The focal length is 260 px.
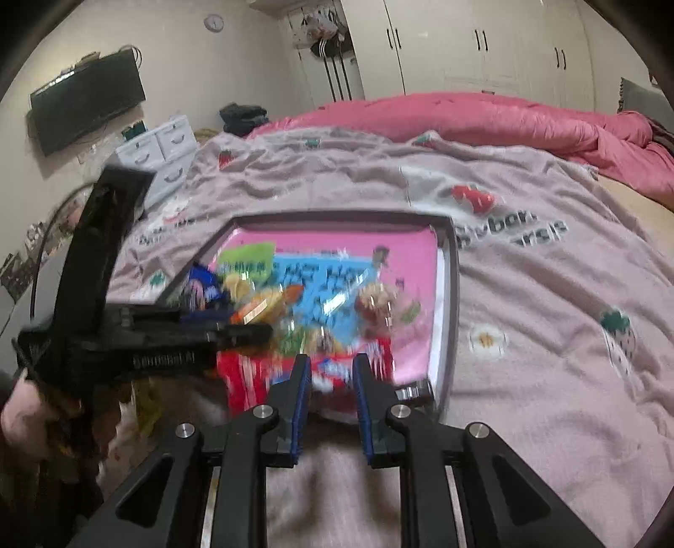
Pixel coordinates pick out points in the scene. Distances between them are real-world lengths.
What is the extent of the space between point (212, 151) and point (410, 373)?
78.3 centimetres

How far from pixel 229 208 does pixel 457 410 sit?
459 millimetres

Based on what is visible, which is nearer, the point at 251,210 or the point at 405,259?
the point at 405,259

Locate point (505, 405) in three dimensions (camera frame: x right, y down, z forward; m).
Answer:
(0.115, 0.074, 0.133)

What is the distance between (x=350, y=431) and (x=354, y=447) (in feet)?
0.041

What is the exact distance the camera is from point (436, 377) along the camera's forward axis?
0.542 feet

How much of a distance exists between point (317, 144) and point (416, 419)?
1.940ft

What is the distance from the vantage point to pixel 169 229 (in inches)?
16.39

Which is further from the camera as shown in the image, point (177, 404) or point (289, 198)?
point (289, 198)

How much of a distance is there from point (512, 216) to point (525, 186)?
0.139 meters

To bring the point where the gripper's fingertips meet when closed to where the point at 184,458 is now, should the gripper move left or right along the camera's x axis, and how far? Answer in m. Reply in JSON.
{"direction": "left", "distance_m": 0.043}

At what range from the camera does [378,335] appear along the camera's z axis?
197mm

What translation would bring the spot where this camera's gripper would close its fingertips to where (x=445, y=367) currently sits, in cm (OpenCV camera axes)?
(7.4, 1.2, 2.9)

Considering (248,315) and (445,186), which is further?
(445,186)

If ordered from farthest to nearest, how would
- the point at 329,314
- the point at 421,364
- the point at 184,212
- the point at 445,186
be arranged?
1. the point at 184,212
2. the point at 445,186
3. the point at 329,314
4. the point at 421,364

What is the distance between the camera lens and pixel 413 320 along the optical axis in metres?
0.202

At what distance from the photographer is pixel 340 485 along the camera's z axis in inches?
5.09

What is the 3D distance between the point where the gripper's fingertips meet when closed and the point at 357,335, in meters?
0.081

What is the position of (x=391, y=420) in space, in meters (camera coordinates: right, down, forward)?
(0.018, 0.040, 0.074)

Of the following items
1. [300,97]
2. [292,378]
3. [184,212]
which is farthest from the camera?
[300,97]

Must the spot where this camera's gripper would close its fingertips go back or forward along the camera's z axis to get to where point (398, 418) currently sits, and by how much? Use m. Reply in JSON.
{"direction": "back", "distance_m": 0.055}

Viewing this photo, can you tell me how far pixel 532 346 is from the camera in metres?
0.161

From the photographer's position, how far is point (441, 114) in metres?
0.500

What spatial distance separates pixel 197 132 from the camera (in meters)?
1.335

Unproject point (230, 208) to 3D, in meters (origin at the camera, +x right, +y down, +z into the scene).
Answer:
(-0.188, -0.156, 0.428)

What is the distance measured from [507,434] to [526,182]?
1.268 feet

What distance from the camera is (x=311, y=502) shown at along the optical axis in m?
0.124
